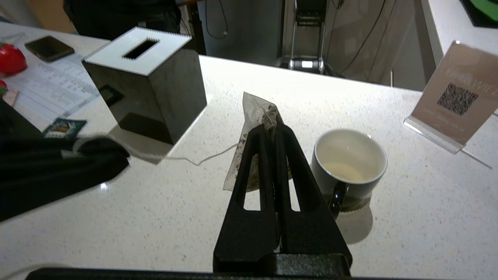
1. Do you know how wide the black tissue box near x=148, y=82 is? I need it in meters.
About 0.184 meters.
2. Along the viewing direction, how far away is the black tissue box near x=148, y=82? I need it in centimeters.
Roughly 36.4 centimeters from the viewpoint.
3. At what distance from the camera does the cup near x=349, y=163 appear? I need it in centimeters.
Approximately 33.5 centimeters.
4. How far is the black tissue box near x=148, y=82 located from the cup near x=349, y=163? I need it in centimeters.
Roughly 31.2 centimeters.
